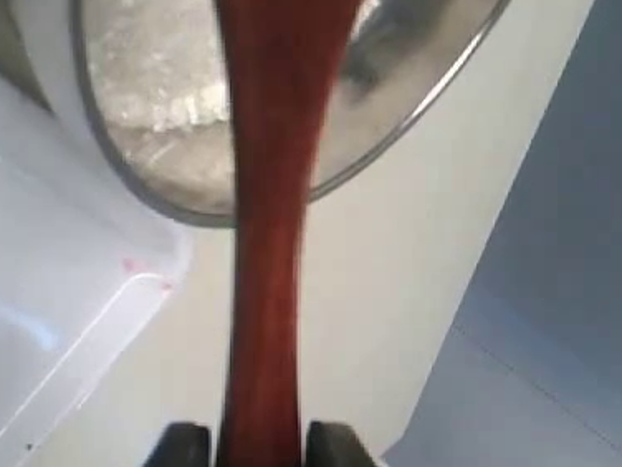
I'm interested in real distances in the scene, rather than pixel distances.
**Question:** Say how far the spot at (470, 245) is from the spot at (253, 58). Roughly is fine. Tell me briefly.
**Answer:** Around 48 centimeters, point to point.

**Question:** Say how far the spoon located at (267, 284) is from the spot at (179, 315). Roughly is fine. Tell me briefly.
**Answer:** Around 23 centimeters, point to point.

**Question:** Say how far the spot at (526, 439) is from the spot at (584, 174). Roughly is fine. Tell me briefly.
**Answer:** Around 36 centimeters, point to point.

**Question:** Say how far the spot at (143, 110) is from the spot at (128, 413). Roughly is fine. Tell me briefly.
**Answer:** Around 20 centimeters, point to point.

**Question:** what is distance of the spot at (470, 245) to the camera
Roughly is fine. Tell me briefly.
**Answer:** Somewhere near 55 centimeters.

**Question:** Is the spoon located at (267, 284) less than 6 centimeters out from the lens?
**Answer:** no

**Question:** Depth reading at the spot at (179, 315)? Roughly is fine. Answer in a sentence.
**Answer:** I'd say 32 centimeters.

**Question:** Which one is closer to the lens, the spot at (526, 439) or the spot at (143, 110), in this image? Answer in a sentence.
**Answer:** The spot at (143, 110) is closest.

